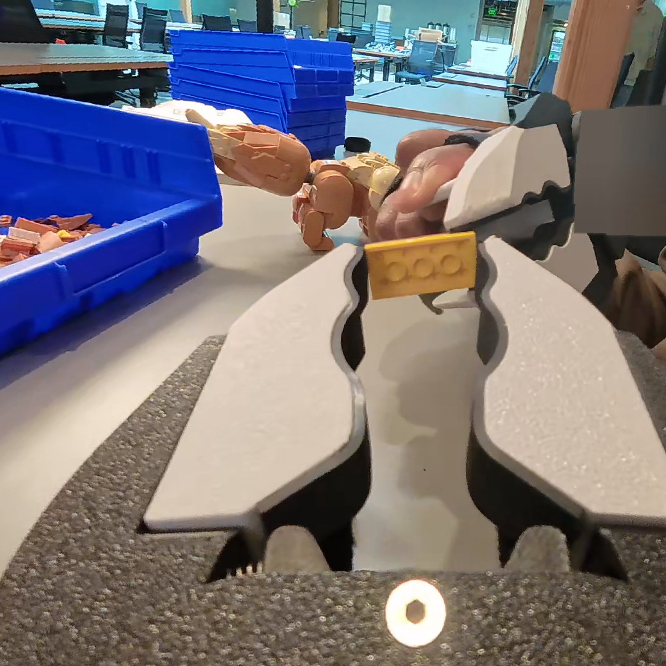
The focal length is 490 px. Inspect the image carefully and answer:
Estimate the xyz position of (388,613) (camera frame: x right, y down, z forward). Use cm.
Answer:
(0.7, 2.8, 5.3)

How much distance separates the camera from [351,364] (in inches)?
4.27

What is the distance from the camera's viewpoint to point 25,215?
473mm

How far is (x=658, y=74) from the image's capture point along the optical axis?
638 mm

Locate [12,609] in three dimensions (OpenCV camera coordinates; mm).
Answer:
(-33, 29, 65)

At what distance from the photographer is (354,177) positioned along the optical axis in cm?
41.1

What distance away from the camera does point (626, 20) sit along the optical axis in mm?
1243

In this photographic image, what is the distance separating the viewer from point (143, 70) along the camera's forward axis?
283.1 cm

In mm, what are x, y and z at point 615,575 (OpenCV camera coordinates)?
(34, 29, 56)

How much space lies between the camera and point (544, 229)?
18.4 centimetres

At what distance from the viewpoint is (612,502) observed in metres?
0.06

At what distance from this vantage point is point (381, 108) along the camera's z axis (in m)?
1.71
